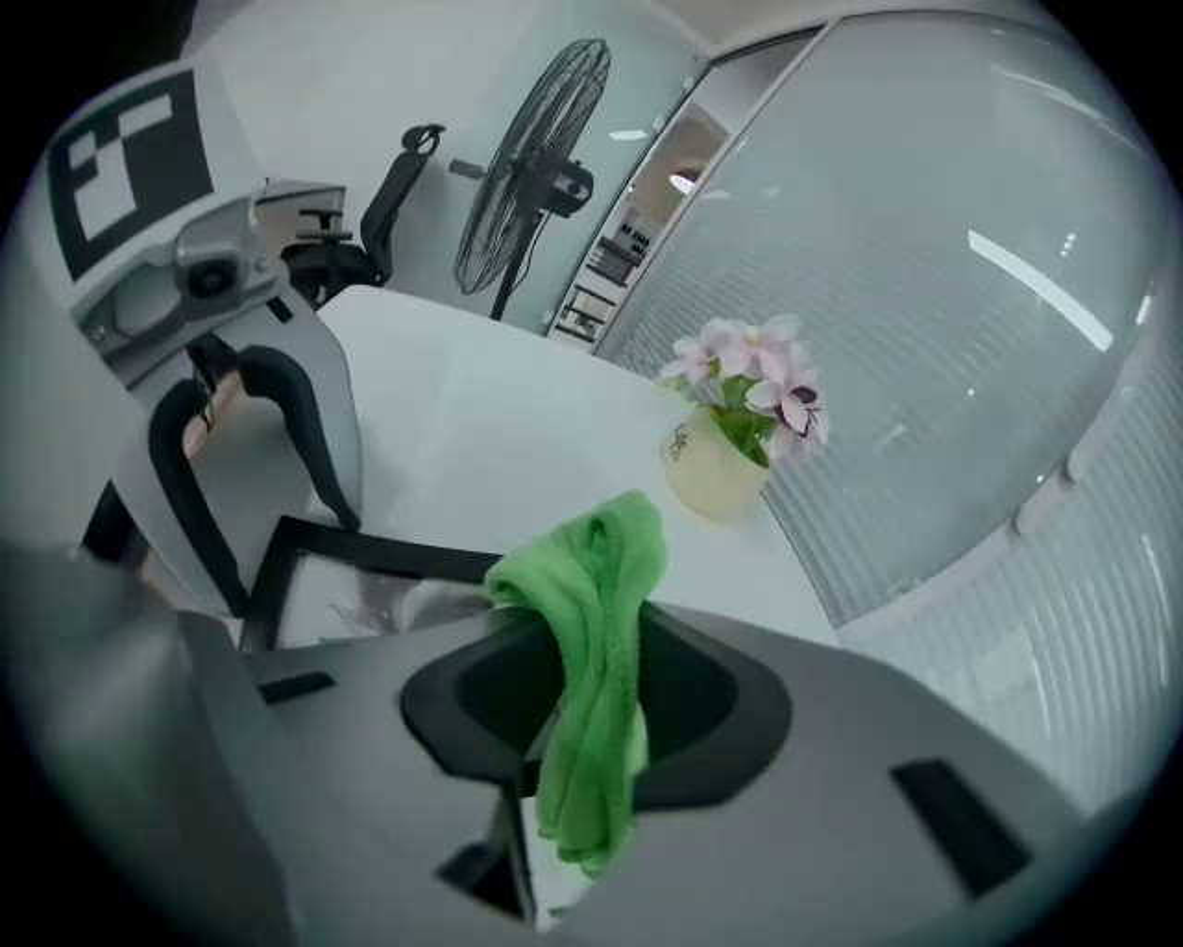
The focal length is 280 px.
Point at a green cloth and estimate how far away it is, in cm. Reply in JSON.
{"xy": [585, 578], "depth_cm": 9.8}
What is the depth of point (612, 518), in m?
0.106
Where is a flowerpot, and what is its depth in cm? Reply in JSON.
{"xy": [716, 481], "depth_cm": 25.5}
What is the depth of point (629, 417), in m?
0.339
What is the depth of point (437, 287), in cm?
131.9
